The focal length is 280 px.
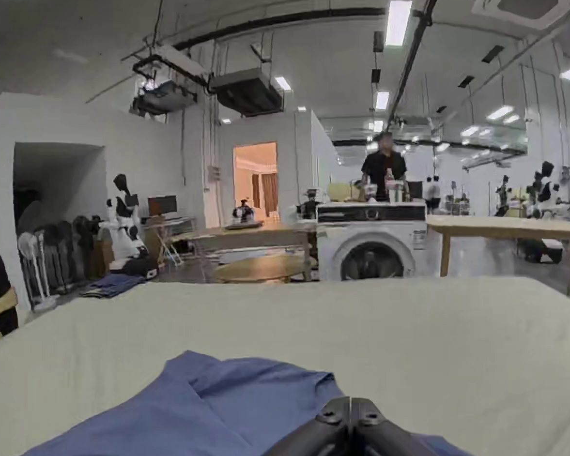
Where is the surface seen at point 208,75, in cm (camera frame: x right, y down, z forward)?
(-181.6, -339.8, 555.9)

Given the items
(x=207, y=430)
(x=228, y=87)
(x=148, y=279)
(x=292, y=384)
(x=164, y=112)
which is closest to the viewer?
(x=207, y=430)

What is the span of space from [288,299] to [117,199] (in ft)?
11.803

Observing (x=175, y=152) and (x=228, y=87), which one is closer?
(x=228, y=87)

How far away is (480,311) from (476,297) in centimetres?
12.6

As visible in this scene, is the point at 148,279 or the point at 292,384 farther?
the point at 148,279

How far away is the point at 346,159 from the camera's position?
8027mm

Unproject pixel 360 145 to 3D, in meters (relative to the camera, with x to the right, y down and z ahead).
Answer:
(2.121, -2.504, 7.803)

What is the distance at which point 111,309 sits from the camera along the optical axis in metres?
0.871

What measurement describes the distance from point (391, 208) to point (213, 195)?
578.4 cm

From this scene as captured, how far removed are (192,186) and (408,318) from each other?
6.272 meters

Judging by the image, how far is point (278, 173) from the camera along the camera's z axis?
653.5 cm

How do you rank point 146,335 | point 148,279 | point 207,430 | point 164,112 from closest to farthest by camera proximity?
point 207,430, point 146,335, point 148,279, point 164,112

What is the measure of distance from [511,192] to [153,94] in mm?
8082

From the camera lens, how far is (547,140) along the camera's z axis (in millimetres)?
4012

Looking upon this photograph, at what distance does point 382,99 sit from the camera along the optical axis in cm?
632.6

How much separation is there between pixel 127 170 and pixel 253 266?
4.449m

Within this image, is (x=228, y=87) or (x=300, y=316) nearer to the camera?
(x=300, y=316)

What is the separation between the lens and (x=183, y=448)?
0.264 meters

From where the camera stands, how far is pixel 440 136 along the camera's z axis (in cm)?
689.9

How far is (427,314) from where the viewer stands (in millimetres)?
612

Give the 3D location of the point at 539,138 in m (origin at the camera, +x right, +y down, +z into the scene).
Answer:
(5.399, -2.384, 4.175)

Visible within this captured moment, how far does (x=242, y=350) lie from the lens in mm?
543
